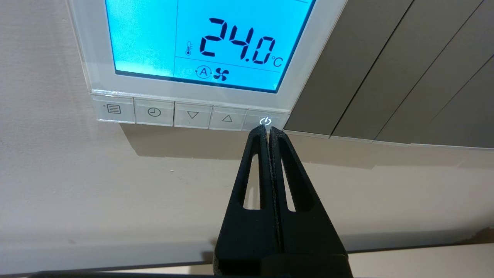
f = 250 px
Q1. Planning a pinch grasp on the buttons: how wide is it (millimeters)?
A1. 16 millimetres.

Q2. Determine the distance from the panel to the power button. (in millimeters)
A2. 38 millimetres.

